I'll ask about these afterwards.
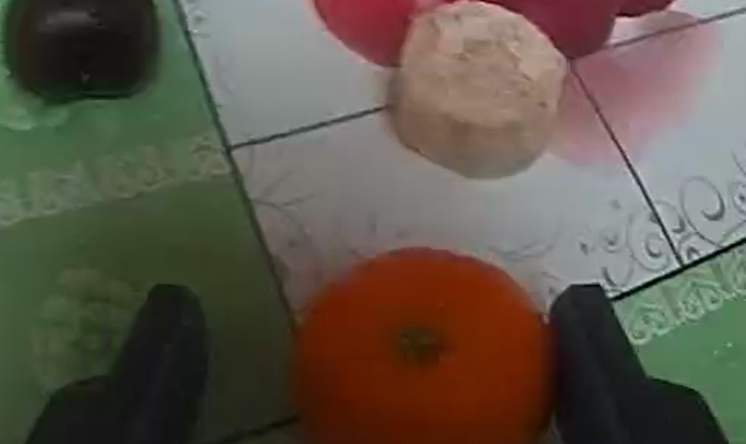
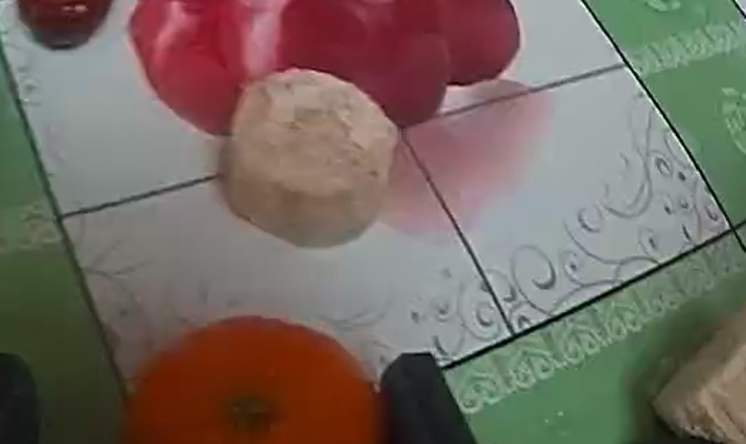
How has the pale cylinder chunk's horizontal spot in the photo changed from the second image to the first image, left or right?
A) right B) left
A)
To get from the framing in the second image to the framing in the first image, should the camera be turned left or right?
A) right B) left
B)
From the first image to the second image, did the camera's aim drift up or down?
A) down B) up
B)
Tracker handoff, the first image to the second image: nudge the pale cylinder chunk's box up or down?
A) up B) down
B)
